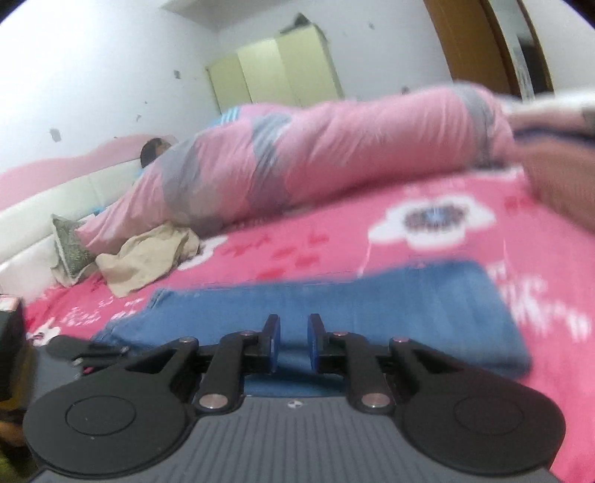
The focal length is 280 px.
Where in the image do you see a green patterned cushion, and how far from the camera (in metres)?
[70,249], 0.756 metres

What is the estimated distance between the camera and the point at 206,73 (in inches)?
80.38

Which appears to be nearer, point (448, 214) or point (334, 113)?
point (448, 214)

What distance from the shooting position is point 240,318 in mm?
302

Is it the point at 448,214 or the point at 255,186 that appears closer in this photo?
the point at 448,214

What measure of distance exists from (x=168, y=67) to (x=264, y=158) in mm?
1772

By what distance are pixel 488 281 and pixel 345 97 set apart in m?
2.411

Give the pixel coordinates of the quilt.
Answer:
(334,156)

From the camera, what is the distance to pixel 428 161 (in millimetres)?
649

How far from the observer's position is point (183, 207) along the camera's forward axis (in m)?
0.730

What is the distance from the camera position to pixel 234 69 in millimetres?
1940

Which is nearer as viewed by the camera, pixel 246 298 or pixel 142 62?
pixel 246 298

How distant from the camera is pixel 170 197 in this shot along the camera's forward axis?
2.329 feet

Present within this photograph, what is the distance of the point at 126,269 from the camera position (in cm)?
59.7

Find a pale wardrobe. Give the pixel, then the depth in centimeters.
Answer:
(275,70), 188.9 centimeters

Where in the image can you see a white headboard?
(55,200)

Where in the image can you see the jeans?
(372, 304)

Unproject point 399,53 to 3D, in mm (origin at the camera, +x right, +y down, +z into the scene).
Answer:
(918, -1786, 1839)

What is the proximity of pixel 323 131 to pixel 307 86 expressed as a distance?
164.3 cm

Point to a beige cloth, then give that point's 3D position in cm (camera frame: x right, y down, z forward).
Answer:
[148,256], at (-36.1, 0.0, 61.8)

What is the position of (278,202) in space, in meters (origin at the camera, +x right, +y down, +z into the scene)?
(-0.045, -0.147, 0.755)

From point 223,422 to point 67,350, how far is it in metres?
0.238

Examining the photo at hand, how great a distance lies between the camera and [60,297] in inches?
25.94
